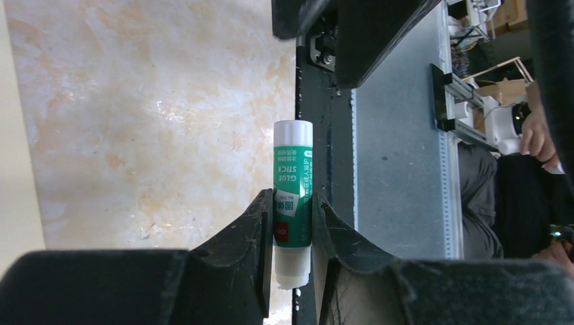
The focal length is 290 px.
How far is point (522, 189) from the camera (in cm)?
96.2
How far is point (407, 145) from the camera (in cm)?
60.1
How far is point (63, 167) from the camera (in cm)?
22.4
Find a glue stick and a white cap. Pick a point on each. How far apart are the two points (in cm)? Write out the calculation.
Glue stick: at (292, 131), depth ≈ 13.8 cm
White cap: at (292, 257), depth ≈ 13.4 cm
Difference across the image ≈ 5.8 cm
Depth difference = 13.8 − 13.4 = 0.4 cm
Total distance = √(difference across the image² + depth difference²) = √(5.8² + 0.4²) = 5.8 cm
